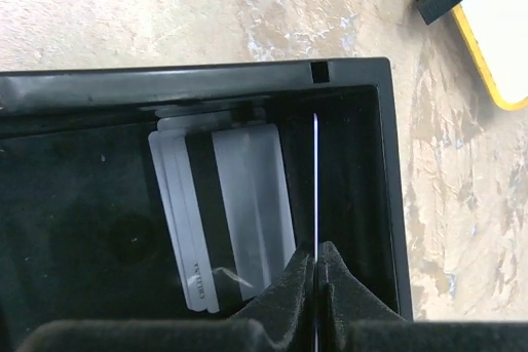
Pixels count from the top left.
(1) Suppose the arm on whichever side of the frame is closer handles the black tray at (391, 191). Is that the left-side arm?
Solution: no
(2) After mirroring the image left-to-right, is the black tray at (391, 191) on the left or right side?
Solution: left
